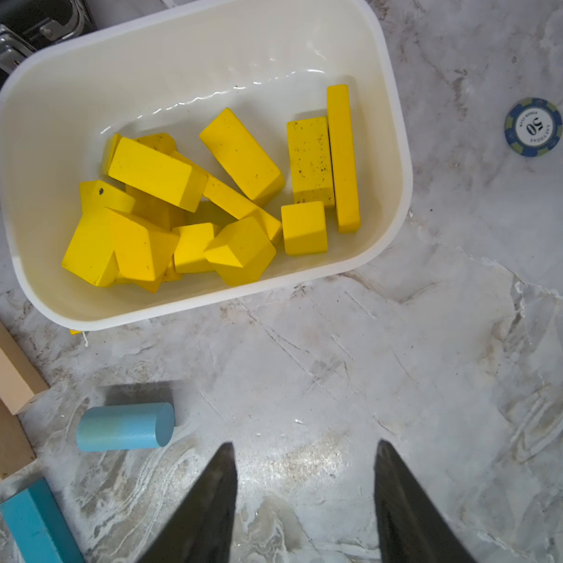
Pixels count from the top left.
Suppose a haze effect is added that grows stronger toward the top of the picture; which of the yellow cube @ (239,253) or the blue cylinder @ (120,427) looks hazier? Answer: the yellow cube
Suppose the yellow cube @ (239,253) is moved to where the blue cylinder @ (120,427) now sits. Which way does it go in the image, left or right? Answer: left
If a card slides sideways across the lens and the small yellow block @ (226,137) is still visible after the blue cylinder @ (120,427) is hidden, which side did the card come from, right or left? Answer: left
